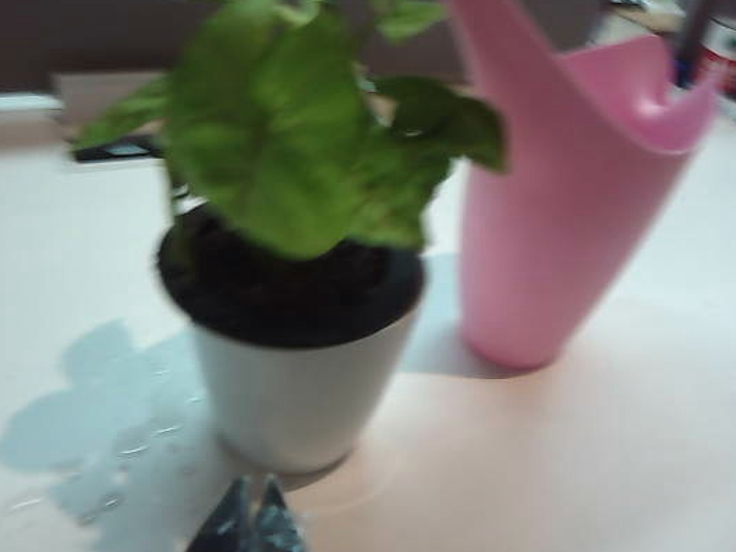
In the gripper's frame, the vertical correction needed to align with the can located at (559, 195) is 6.2 centimetres down.
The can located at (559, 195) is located 29.7 centimetres from the end effector's fingertips.
